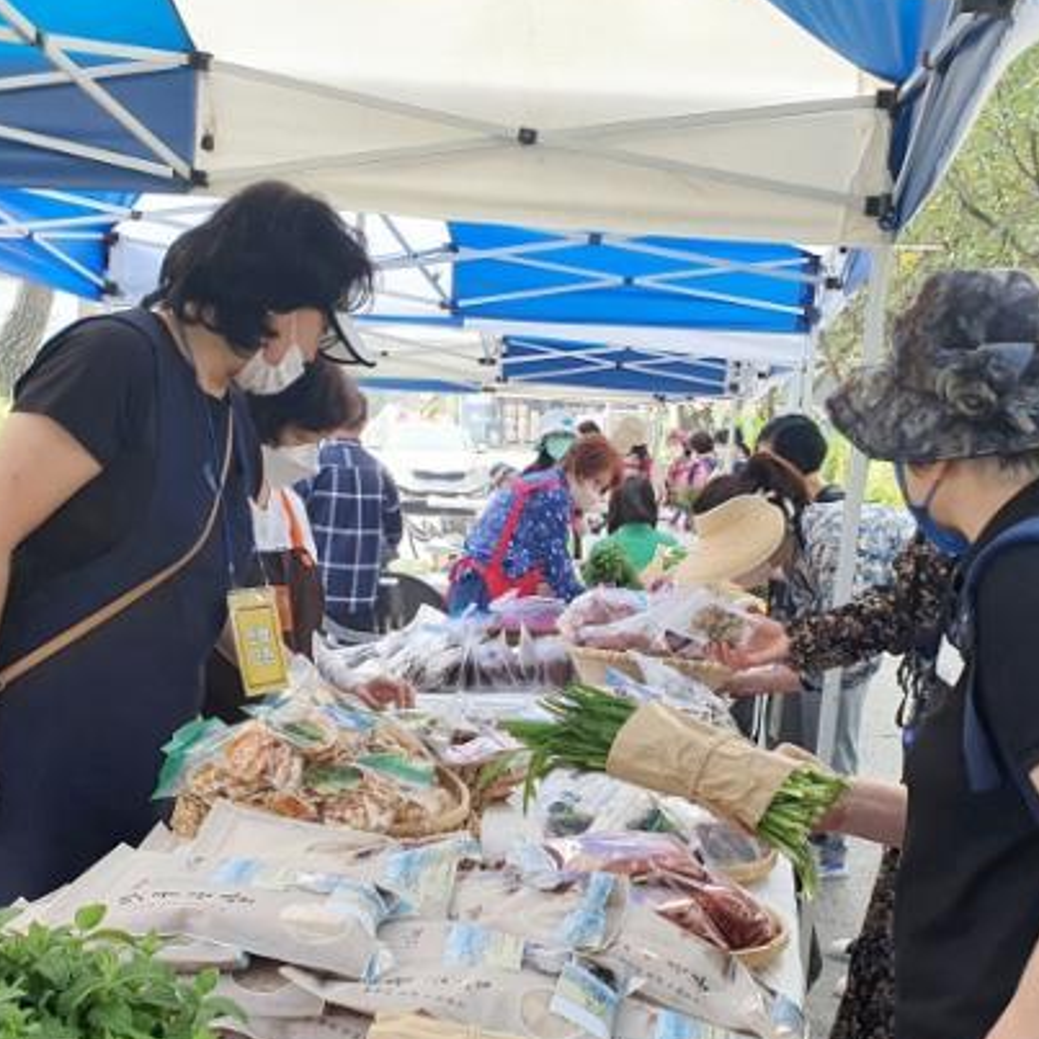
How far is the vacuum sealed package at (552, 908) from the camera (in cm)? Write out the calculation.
Edge pixels: (454, 906), (626, 911)
Actual size ~ 23.3 cm
Size in pixels = sqrt((626 - 454)**2 + (911 - 906)**2) = 172 px
Focal length ~ 1360 px
Distance from the camera = focal length * actual size / size in pixels = 1360 * 23.3 / 172 = 184.2 cm
